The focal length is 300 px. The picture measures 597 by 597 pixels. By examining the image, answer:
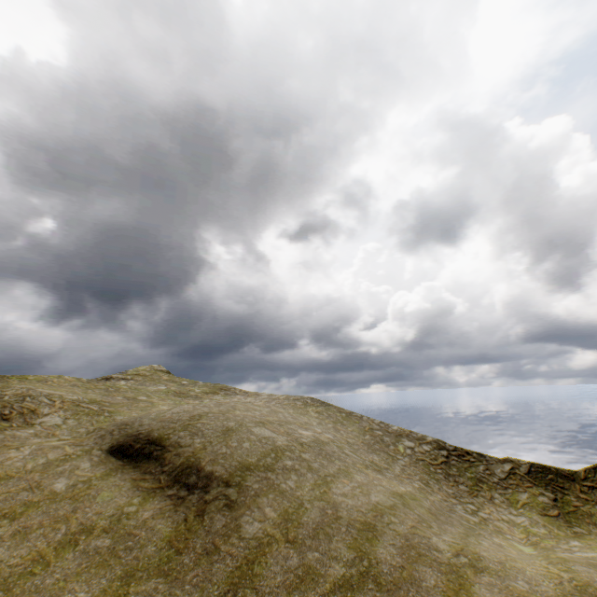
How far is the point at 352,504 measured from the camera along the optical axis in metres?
13.4

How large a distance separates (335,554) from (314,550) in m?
0.72

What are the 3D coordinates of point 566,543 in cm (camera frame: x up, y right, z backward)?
(-1488, 1630, -1814)

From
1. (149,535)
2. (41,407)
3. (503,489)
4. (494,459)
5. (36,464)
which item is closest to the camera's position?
(149,535)

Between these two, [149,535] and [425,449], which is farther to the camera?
[425,449]

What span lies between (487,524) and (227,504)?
1858 centimetres

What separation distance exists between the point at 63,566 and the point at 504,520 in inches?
1021

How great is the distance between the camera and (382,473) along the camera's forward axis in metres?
21.3

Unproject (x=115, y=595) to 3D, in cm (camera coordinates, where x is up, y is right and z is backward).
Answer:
(-892, -550, -896)

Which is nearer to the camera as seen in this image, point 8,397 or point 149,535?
point 149,535

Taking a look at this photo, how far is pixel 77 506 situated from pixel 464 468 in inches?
1143

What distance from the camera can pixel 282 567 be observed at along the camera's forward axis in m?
9.92

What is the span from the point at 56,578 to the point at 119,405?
61.3 feet

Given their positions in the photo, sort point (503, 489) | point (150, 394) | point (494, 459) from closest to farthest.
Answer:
point (503, 489), point (494, 459), point (150, 394)

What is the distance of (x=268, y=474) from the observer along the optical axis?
14812mm

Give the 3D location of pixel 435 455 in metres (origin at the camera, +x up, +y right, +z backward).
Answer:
(-14.92, 12.97, -28.33)

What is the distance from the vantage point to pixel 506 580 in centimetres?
1002

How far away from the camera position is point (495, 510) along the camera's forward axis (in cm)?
2230

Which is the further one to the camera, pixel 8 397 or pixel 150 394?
pixel 150 394

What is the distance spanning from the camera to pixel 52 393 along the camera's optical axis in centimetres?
2358

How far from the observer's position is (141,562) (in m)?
10.1

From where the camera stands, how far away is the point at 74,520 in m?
11.7

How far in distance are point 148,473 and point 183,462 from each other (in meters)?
1.70
